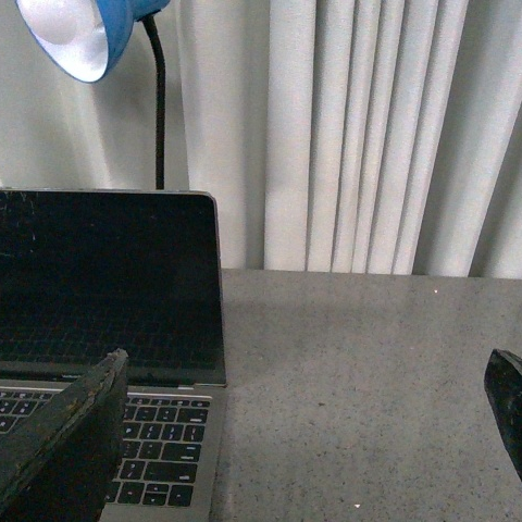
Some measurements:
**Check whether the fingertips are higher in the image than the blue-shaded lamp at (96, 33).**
no

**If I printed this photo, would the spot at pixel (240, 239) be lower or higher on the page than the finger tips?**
higher

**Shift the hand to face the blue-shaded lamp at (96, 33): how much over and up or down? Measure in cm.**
left by 15.0cm, up by 5.9cm

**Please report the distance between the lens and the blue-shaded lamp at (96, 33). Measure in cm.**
about 35.4cm

